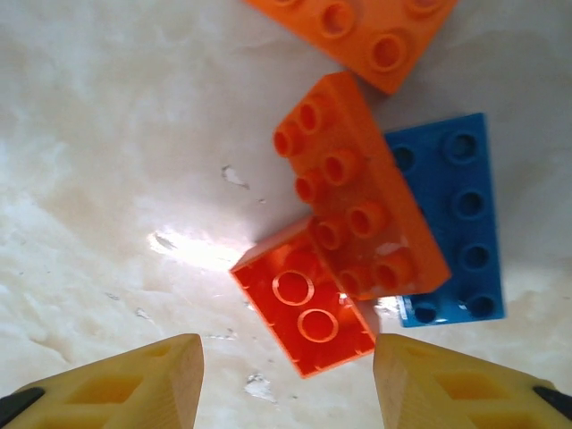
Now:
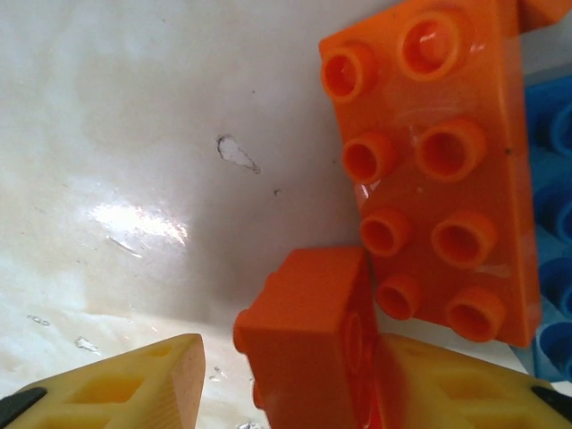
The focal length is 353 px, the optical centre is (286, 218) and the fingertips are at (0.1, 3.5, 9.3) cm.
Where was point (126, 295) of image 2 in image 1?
[169, 276]
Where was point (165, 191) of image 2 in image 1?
[192, 203]
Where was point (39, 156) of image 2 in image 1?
[117, 185]
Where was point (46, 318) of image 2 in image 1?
[117, 295]
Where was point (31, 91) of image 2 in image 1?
[113, 146]
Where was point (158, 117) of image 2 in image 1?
[186, 157]
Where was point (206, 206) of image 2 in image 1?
[217, 211]
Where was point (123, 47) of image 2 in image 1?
[166, 117]
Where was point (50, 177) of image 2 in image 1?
[123, 198]
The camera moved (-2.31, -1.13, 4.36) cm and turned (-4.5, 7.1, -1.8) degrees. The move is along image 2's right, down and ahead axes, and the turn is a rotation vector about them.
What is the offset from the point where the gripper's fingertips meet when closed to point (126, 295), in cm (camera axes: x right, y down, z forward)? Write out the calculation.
Match in image 1: (169, 276)
Lens distortion: small
Corrected for the turn = (169, 276) rotated by (4.5, -7.1, 1.8) degrees = (118, 245)
Shift in y = 245 - 295 = -50 px
Pixels from centre = 245 - 218 = 27 px
Depth = (focal length * move down - pixels from centre * move ahead) / shift = (353 * (-1.13) - 27 * 4.36) / (-50) = (-398.89 - 117.72) / (-50) = -516.61 / (-50) = 10.3 cm
Right of the camera = (x - centre x) * depth / focal length = (126 - 286) * 10.3 / 353 = -4.7 cm
Down from the camera = (y - centre y) * depth / focal length = (295 - 218) * 10.3 / 353 = 2.2 cm
Offset = (right, down, depth) - fingertips = (-4.7, 2.2, 10.3) - (0.1, 3.5, 9.3) = (-4.8, -1.3, 1.0) cm
Between the fingers? maybe
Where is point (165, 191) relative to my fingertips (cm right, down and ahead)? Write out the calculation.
Match in image 1: (192, 203)
Lens distortion: small
Corrected for the turn = (192, 203) rotated by (4.5, -7.1, 1.8) degrees = (143, 170)
Shift in x = 143 - 165 = -22 px
Pixels from centre = 143 - 286 = -143 px
Depth = (focal length * move right - pixels from centre * move ahead) / shift = (353 * (-2.31) - (-143) * 4.36) / (-22) = (-815.43 - (-623.48)) / (-22) = -191.95 / (-22) = 8.7 cm
Right of the camera = (x - centre x) * depth / focal length = (165 - 286) * 8.7 / 353 = -3.0 cm
Down from the camera = (y - centre y) * depth / focal length = (191 - 218) * 8.7 / 353 = -0.7 cm
Offset = (right, down, depth) - fingertips = (-3.0, -0.7, 8.7) - (0.1, 3.5, 9.3) = (-3.1, -4.2, -0.6) cm
Between the fingers? no
